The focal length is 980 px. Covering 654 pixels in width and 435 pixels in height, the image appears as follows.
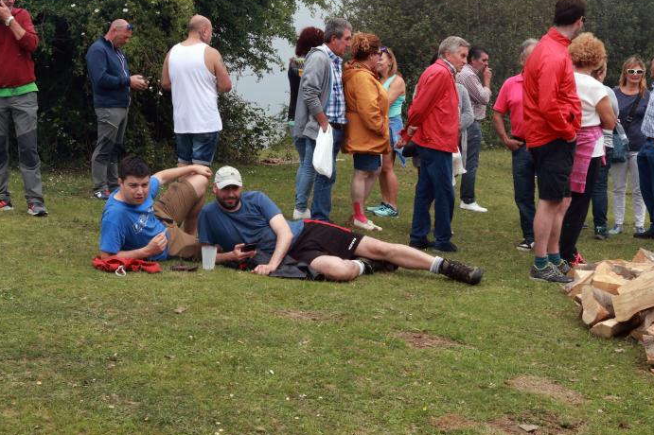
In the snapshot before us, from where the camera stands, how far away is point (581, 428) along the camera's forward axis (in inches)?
201

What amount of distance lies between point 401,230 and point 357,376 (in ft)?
18.0

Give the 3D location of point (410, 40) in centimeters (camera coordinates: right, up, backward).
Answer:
(244, 519, -2863)

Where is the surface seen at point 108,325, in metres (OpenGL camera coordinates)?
(-1.36, -0.67, -6.13)

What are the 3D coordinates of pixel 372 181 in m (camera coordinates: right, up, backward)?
(0.50, 0.40, -10.89)

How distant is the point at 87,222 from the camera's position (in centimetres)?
995

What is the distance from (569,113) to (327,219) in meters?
3.13

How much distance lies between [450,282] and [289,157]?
9.37 metres

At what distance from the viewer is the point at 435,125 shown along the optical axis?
9.50 metres

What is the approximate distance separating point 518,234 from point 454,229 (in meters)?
0.73

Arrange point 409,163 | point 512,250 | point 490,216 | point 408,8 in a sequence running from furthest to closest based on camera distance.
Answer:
point 408,8 > point 409,163 > point 490,216 > point 512,250

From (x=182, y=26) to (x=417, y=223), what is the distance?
6.03 metres

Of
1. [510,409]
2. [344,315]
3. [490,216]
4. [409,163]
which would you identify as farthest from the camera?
[409,163]

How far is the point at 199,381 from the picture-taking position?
5.35m

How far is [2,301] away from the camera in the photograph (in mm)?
6522

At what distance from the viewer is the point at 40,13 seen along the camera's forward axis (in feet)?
46.6

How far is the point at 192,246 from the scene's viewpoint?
27.2 ft

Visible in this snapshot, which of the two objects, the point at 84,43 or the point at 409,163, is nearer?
the point at 84,43

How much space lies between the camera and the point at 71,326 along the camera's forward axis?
19.9 feet

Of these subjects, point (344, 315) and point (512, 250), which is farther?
point (512, 250)

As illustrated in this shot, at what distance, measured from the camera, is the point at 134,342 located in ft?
19.2

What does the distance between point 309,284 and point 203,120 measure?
2954mm
